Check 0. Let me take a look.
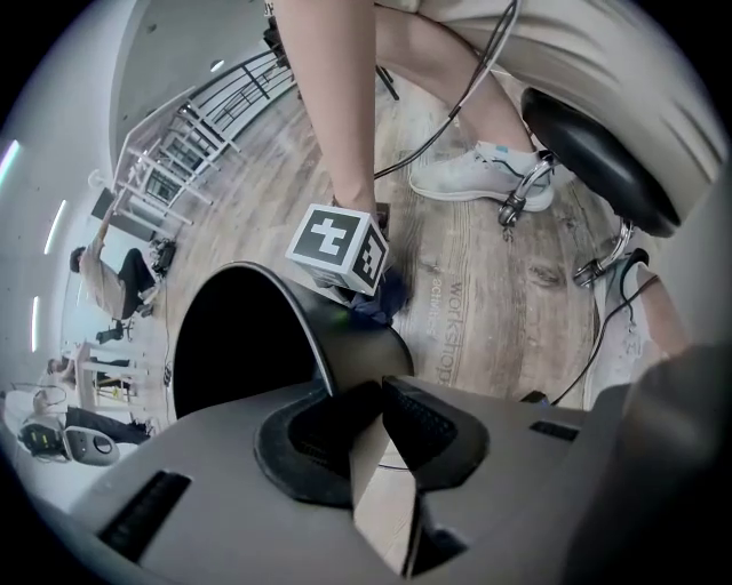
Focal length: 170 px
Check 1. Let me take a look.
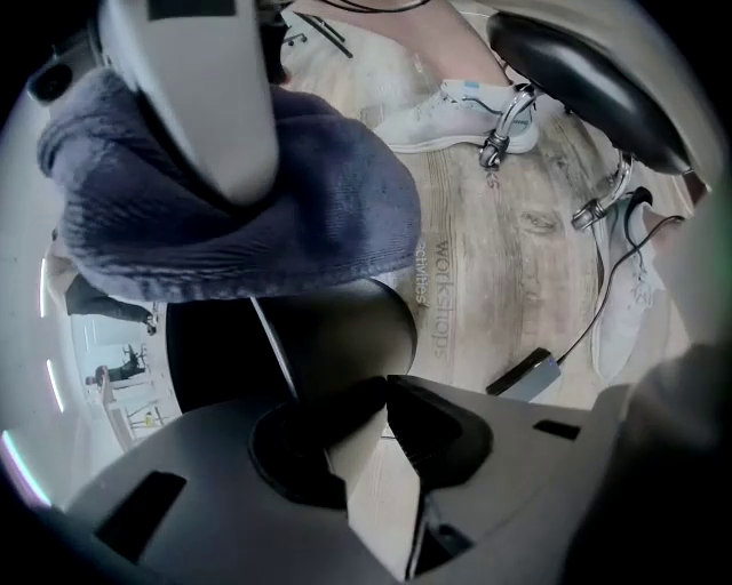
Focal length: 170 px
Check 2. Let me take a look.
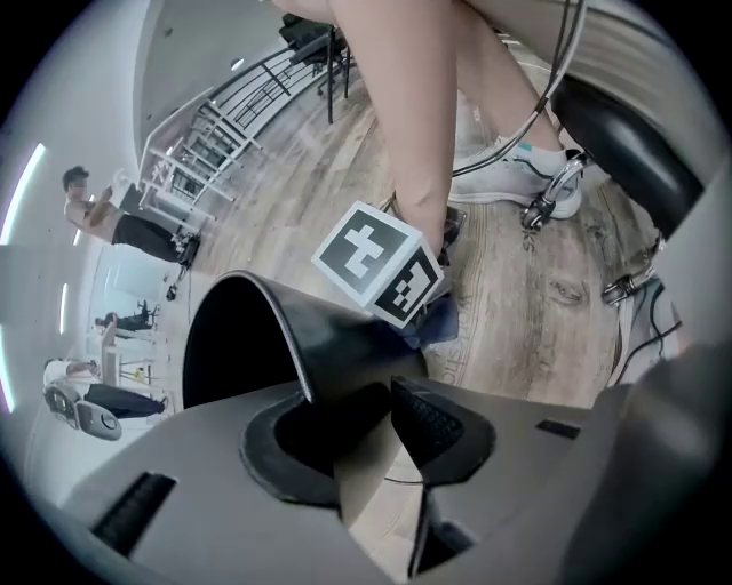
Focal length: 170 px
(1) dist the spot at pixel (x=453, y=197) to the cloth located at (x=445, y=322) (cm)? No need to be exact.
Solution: approx. 26 cm
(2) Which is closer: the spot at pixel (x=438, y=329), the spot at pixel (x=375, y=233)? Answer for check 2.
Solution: the spot at pixel (x=375, y=233)
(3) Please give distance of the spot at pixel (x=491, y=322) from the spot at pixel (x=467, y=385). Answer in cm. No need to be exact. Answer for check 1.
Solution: approx. 11 cm
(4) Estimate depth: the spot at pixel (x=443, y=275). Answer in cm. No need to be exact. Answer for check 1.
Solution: approx. 26 cm
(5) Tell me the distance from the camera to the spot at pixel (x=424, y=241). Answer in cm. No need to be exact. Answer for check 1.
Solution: approx. 28 cm
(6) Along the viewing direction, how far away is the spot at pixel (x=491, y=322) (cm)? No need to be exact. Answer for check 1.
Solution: approx. 23 cm
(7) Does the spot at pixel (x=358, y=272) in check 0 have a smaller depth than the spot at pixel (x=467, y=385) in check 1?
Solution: yes
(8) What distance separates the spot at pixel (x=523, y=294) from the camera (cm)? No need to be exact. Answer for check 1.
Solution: approx. 22 cm
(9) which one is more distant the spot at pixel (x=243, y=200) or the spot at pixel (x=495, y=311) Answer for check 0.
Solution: the spot at pixel (x=243, y=200)
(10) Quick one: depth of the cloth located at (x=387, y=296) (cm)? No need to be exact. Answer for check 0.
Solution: approx. 30 cm
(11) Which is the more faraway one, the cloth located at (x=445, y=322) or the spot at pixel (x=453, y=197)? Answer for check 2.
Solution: the spot at pixel (x=453, y=197)
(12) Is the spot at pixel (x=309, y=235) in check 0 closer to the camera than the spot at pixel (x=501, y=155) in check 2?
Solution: yes
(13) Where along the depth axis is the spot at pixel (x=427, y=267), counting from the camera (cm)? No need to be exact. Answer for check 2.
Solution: approx. 13 cm
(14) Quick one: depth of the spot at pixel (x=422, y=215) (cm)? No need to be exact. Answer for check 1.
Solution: approx. 28 cm
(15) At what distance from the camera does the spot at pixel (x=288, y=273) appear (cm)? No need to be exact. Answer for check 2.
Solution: approx. 47 cm
